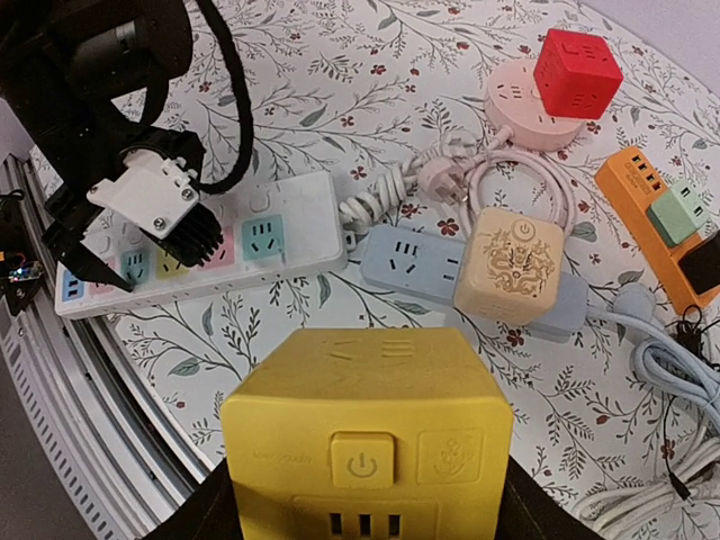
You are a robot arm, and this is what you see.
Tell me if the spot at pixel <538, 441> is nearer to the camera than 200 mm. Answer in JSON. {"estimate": false}
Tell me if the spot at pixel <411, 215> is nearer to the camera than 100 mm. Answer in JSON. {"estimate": false}
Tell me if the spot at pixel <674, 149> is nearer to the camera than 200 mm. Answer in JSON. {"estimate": false}
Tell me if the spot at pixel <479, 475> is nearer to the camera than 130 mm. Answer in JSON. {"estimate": true}
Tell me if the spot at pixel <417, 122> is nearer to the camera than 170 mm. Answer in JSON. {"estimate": false}
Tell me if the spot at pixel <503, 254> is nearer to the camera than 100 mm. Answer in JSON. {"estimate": false}
